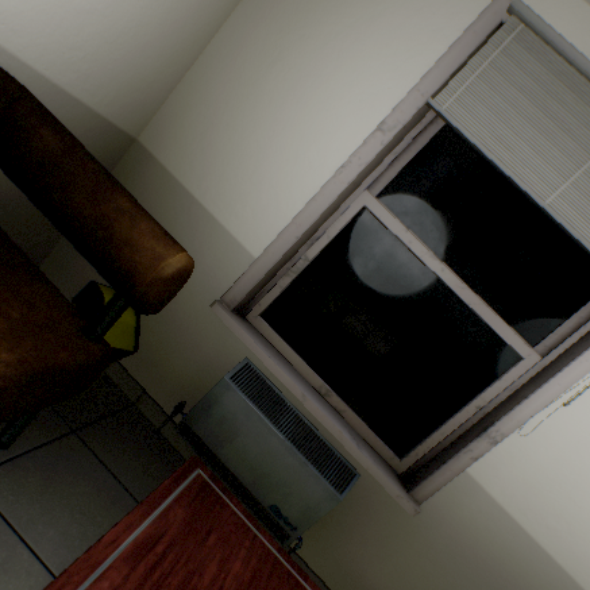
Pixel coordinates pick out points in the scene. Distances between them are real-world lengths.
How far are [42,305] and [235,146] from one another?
1228 millimetres

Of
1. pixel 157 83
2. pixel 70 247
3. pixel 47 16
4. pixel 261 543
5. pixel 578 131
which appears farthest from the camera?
pixel 70 247

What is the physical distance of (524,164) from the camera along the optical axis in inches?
74.8

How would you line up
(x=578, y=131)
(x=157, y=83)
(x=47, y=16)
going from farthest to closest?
1. (x=157, y=83)
2. (x=578, y=131)
3. (x=47, y=16)

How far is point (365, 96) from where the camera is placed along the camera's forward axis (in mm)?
2047

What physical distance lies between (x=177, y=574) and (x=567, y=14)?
2389mm

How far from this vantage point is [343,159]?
2.06 meters

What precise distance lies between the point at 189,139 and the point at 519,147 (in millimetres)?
1446

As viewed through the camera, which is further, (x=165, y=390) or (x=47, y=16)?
(x=165, y=390)

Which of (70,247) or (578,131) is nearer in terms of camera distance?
(578,131)

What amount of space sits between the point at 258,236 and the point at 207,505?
4.27 ft

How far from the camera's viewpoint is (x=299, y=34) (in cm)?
210

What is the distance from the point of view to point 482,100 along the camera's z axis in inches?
76.0

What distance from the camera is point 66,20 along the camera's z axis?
153 cm

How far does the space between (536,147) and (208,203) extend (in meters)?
1.41

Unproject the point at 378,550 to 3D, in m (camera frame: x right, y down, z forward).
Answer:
(0.40, 1.25, 1.99)

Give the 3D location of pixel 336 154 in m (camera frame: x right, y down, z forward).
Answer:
(0.18, -0.61, 2.06)

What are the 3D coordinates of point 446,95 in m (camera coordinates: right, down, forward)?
(0.61, -0.80, 1.95)

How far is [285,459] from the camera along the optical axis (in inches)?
76.6

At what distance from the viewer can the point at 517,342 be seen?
2.02 metres

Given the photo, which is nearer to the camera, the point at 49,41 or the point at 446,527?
the point at 49,41

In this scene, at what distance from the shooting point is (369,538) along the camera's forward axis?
78.8 inches

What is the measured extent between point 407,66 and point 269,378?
1.50 meters
